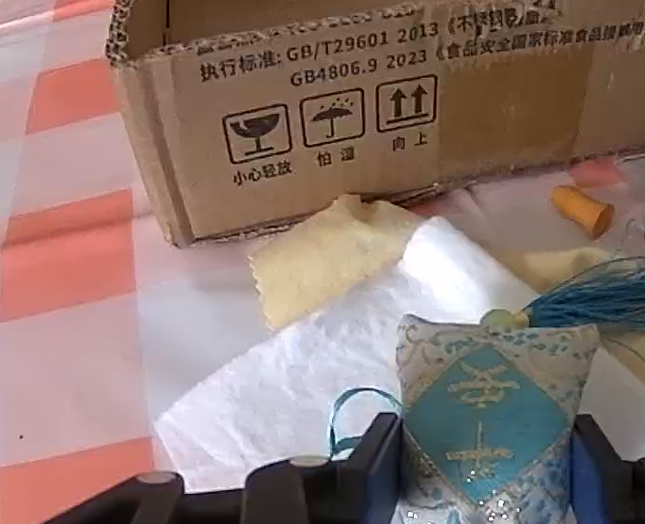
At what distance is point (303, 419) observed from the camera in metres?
0.193

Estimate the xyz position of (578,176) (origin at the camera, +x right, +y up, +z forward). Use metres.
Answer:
(0.098, 0.034, 0.257)

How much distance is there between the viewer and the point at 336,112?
0.716ft

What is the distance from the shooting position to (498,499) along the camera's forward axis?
12.4 cm

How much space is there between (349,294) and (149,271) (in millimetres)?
79

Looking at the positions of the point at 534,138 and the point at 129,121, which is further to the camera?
the point at 534,138

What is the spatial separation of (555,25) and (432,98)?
4.7 cm

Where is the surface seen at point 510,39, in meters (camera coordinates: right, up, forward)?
(0.058, 0.072, 0.211)

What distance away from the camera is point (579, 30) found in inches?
8.36

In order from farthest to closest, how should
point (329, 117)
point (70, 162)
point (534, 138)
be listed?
point (70, 162) > point (534, 138) > point (329, 117)

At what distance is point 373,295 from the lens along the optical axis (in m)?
0.210

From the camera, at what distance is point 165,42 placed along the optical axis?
1.050ft

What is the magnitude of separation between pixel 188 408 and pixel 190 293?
49mm

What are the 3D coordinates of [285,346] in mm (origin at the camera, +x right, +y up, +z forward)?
(-11, -24, 202)

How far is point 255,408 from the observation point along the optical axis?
0.642ft

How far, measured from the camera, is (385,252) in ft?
0.722

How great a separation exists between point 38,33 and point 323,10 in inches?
7.02

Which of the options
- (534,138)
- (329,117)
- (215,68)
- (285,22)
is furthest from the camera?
(285,22)

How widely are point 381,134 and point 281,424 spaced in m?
0.099

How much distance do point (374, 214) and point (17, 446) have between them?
141 mm

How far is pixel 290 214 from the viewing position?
0.245 metres

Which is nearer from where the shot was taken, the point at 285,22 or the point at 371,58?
the point at 371,58
